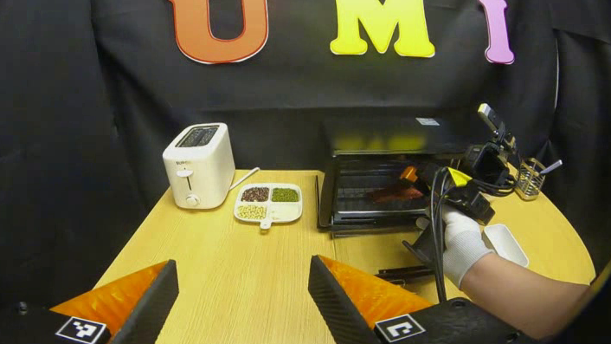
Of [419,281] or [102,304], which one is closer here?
[102,304]

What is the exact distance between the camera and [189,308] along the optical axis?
360mm

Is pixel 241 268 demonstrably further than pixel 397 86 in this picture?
No

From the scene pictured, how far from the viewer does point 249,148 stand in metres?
0.81

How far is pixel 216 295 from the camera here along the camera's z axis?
39.6 cm

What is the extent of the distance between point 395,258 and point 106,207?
82.8cm

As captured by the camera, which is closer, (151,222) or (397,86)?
(151,222)

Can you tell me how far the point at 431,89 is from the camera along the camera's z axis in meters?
0.77

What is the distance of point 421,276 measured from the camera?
16.64 inches

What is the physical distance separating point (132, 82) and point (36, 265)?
69.9 centimetres

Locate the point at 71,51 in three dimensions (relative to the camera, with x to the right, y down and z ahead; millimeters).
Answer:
(-607, -361, 468)

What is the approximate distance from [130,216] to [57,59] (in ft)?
2.09

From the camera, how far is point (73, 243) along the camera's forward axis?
590mm

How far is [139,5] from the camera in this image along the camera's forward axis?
1.737 ft

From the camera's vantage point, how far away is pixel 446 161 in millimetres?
476

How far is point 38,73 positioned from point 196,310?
0.71 meters

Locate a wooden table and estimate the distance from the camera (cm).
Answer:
(231, 315), 36.2 cm

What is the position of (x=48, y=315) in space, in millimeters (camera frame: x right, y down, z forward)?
(-84, 64, 52)
